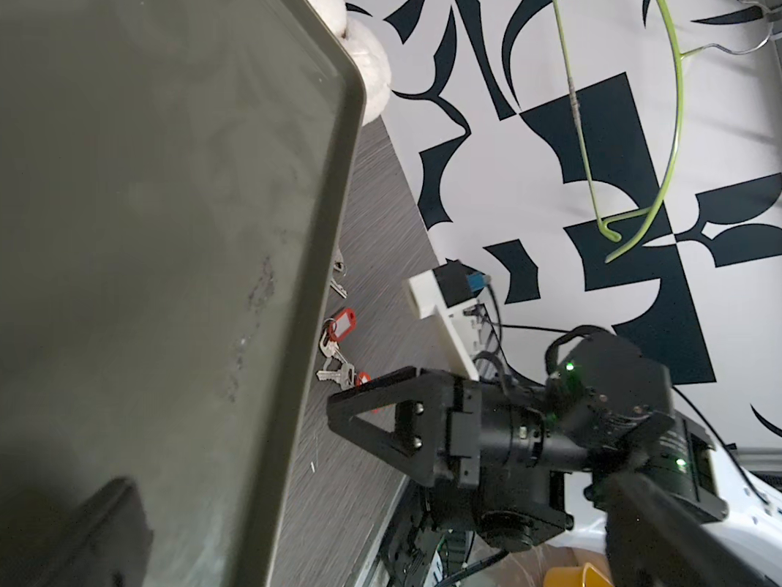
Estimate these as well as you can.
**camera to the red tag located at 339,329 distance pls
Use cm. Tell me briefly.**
Estimated at 50.0 cm.

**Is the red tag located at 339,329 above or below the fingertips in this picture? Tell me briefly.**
The red tag located at 339,329 appears above the fingertips in the picture.

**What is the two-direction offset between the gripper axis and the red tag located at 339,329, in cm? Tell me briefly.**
Shift 2.7 cm to the left and 22.3 cm down.

